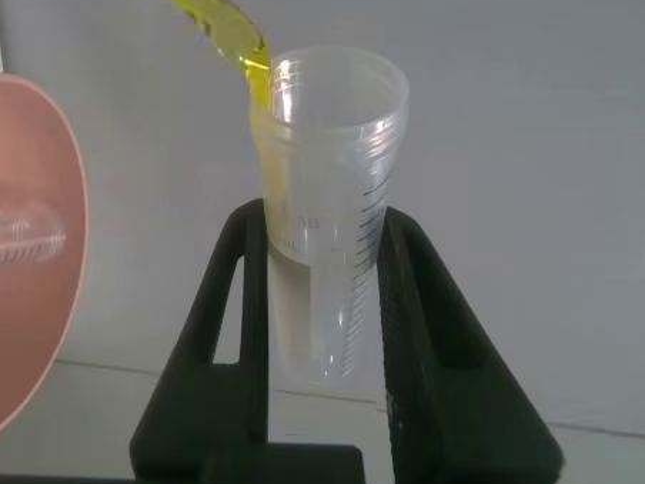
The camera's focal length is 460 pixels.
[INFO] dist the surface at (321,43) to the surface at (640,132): 210 mm
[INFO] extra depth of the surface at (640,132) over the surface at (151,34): 45 mm
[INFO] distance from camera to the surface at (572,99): 297 mm
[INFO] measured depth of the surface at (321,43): 273 mm
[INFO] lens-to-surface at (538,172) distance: 319 mm
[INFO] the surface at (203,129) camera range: 291 mm
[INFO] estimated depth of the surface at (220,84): 279 mm
